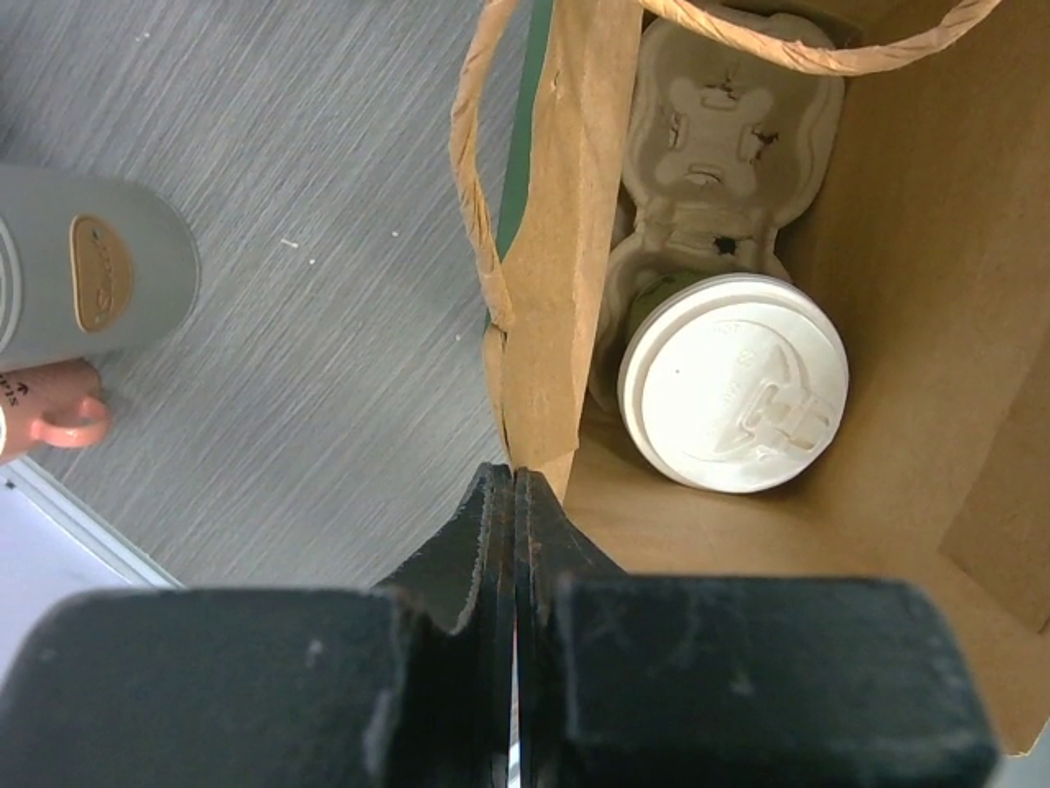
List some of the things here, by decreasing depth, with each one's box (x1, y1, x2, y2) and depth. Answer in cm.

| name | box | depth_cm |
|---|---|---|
| pink mug | [0, 360, 112, 463] | 38.1 |
| gray cylindrical container | [0, 166, 200, 371] | 31.3 |
| white lidded coffee cup | [619, 274, 848, 494] | 25.2 |
| cardboard cup carrier | [589, 20, 848, 492] | 25.2 |
| cardboard cup carrier | [450, 0, 1050, 752] | 22.5 |

